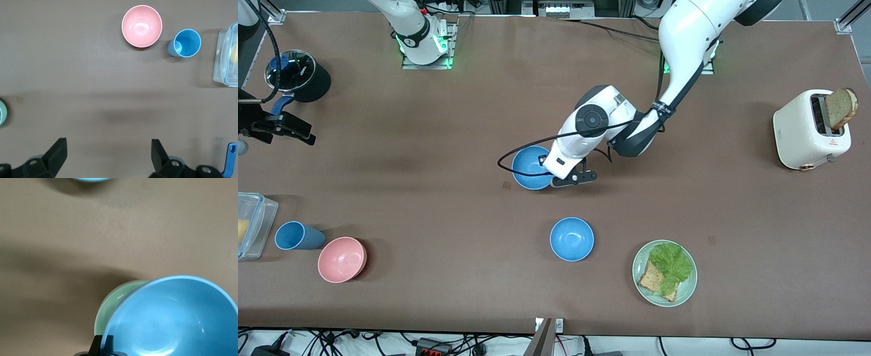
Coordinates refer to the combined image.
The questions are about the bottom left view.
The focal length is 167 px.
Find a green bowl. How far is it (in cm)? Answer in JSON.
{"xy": [113, 302], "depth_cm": 21.1}
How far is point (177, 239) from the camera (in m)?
0.271
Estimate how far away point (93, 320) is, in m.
0.279
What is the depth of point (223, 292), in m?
0.149
